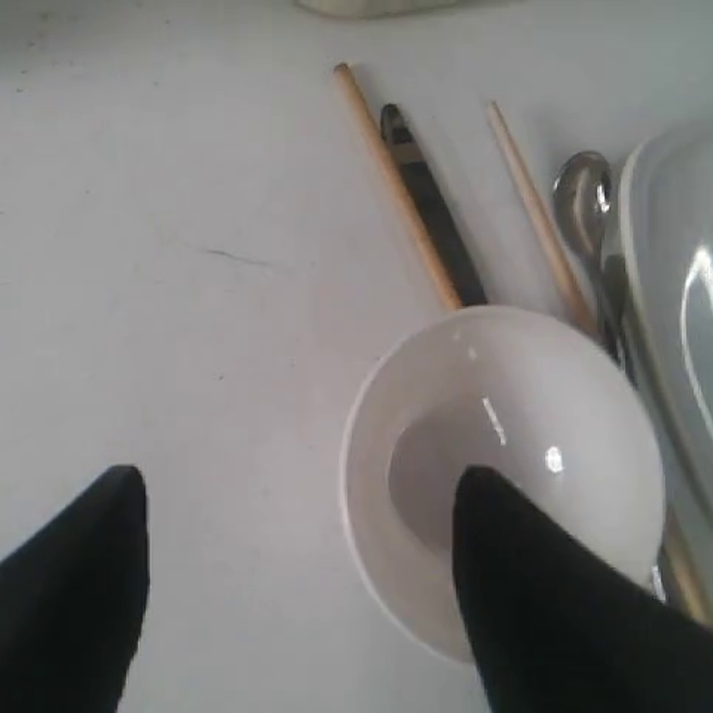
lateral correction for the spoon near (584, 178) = right
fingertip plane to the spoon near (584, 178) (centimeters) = 21.9
